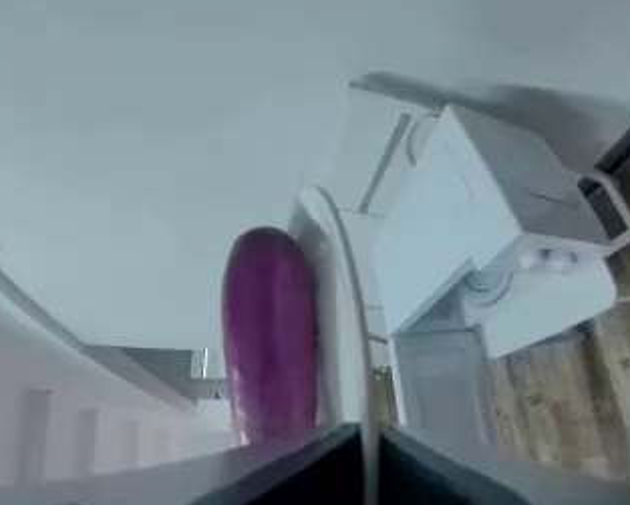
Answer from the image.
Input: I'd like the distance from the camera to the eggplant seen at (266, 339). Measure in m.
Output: Approximately 0.139 metres.
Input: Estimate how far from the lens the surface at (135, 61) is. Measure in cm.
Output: About 47.8 centimetres.
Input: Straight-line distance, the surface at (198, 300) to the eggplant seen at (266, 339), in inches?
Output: It's about 46.7 inches.
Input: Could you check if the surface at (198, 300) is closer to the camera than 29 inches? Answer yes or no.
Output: no
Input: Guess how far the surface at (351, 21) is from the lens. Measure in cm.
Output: Looks like 43.0 centimetres.
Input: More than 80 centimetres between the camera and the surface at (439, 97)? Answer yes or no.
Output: no
